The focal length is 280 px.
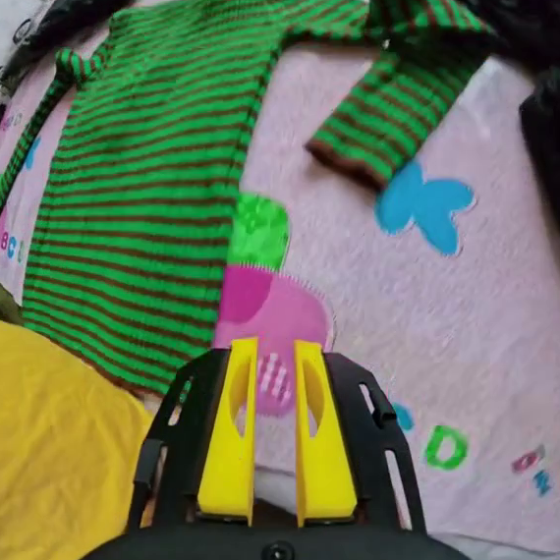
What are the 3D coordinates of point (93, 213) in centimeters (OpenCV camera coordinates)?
(-23.5, -9.6, 30.7)

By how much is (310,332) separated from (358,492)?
17.3cm

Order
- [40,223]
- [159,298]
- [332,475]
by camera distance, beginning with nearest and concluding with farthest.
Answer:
[332,475], [159,298], [40,223]

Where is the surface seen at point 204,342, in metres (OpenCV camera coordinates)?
(-0.071, 0.057, 0.248)

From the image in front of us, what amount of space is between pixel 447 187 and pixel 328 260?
123 mm

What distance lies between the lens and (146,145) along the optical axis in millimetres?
288

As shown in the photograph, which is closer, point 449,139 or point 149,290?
point 449,139

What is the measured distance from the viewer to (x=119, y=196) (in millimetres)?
295

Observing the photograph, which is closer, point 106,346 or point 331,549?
point 331,549

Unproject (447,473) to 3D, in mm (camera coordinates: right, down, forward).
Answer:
(158, 166, 183)

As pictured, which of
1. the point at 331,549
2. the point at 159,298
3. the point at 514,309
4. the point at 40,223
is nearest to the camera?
the point at 331,549

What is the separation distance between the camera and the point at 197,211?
257mm

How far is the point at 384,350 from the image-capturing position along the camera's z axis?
0.212 m

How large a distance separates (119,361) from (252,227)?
213 mm

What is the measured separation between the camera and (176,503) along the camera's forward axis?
1.86 inches

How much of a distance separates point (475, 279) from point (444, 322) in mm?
46

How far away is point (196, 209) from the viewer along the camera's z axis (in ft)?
0.846

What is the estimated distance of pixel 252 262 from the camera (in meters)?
0.244

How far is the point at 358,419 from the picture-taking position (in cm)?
7.5

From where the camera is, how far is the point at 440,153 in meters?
0.212

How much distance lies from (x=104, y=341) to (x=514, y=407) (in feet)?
1.445

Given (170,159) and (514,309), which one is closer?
(514,309)

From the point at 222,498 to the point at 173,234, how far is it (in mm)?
252
